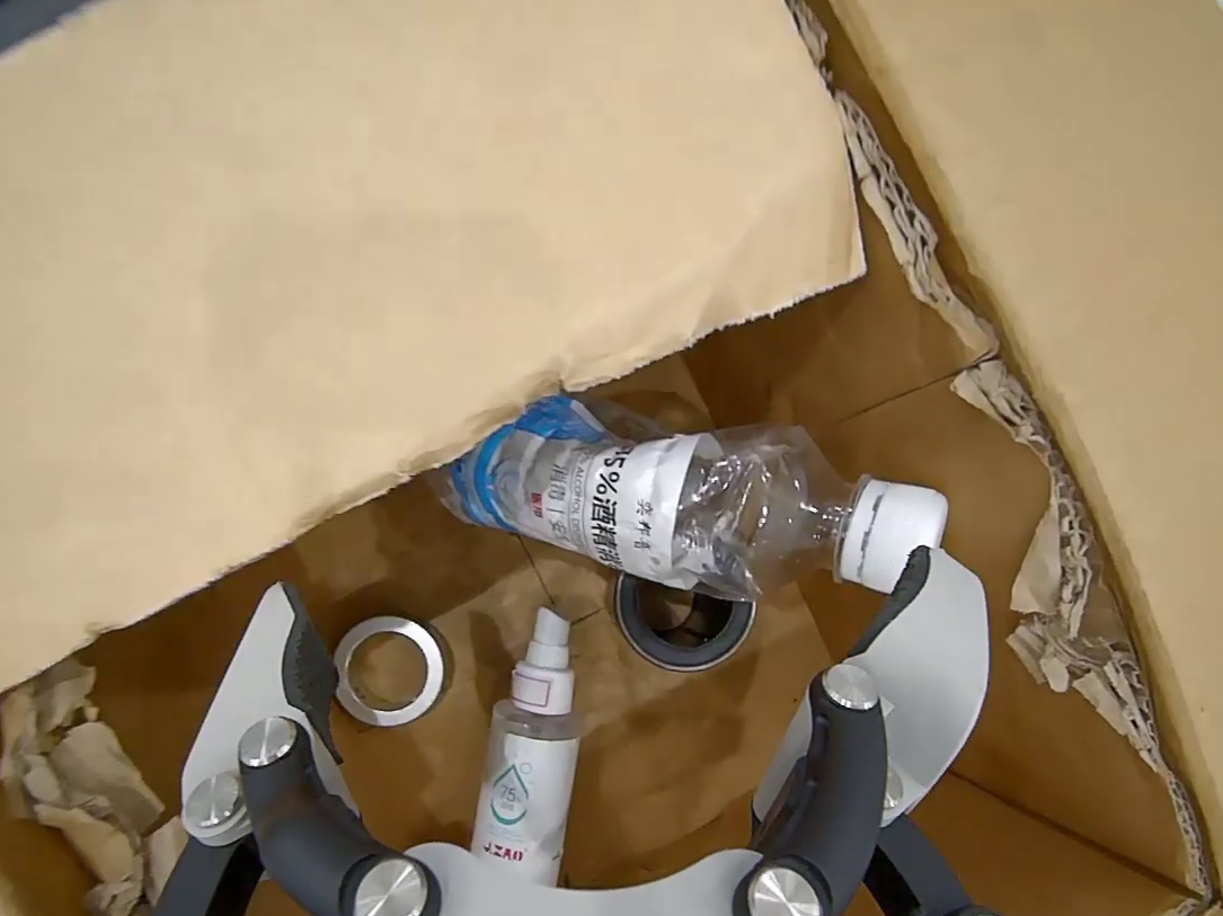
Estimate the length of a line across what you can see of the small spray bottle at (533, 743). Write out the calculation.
True size ≈ 3.6 cm
Edges: (489, 737), (578, 751)
Size in pixels = √((578 - 489)² + (751 - 737)²) = 90 px
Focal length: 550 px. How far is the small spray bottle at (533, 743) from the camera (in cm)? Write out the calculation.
Distance = focal length × true size / size in pixels = 550 × 3.6 / 90 = 22.0 cm
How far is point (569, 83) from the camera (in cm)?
10.6
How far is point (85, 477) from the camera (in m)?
0.103
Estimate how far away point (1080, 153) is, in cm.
10.6
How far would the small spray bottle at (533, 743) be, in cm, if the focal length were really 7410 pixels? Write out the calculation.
Distance = focal length × true size / size in pixels = 7410 × 3.6 / 90 = 296.4 cm
